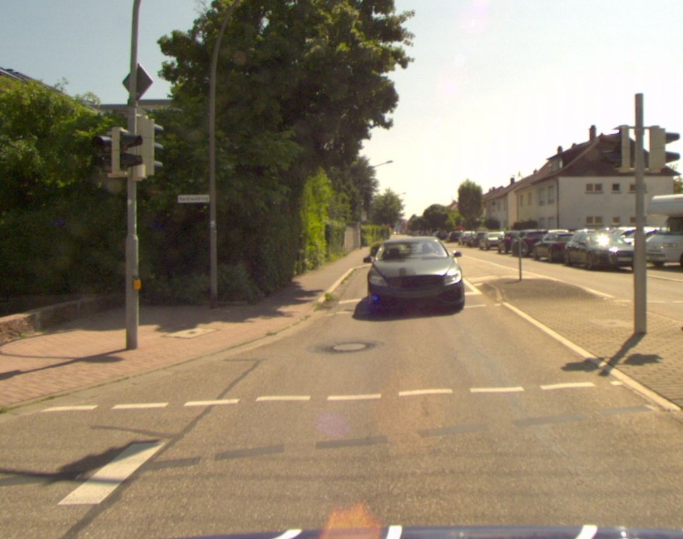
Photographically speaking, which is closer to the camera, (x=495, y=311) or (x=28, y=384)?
(x=28, y=384)

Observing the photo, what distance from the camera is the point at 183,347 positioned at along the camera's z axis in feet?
30.4

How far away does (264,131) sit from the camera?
13811 mm

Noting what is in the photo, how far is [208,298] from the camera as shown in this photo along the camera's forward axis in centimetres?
1325

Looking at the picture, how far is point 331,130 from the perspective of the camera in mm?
15430

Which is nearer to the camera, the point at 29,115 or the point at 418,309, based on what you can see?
the point at 418,309

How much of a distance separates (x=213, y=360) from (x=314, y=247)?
14.3 meters

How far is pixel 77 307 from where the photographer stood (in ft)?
38.4

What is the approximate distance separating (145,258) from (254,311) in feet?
8.27

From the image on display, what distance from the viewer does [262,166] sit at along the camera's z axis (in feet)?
42.8

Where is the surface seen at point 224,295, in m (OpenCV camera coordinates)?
(-2.51, 0.55, 13.10)

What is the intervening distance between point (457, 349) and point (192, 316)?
6.27 meters

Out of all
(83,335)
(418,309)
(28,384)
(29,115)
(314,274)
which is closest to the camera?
(28,384)

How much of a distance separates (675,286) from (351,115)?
33.5 ft

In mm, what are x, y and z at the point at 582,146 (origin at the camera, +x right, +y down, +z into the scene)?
(22197, -11221, 50009)

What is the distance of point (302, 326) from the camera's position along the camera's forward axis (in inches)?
439

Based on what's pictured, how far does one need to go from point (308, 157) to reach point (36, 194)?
677 cm

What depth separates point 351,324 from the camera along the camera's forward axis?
428 inches

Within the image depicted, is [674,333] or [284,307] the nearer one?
[674,333]

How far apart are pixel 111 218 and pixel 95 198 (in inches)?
57.0

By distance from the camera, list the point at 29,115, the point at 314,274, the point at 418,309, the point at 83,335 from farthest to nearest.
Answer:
the point at 314,274 → the point at 29,115 → the point at 418,309 → the point at 83,335

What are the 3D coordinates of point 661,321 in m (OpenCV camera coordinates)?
(5.39, 0.88, 9.20)

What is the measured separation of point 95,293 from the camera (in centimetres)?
1281
